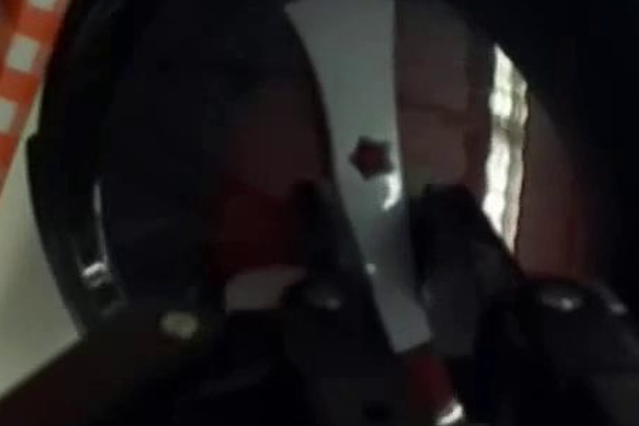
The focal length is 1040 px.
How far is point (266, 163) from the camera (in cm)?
18.0
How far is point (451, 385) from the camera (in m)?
0.15
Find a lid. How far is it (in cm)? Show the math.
Position in the image: (357, 73)
Endpoints: (103, 134), (550, 117)
Size in the image = sqrt((550 - 103)^2 + (134 - 117)^2) = 447 px
Real size ≈ 7.8 cm
Distance from the camera = focal length * real size / size in the image = 1040 * 7.8 / 447 = 18.1 cm
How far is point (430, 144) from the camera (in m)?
0.18
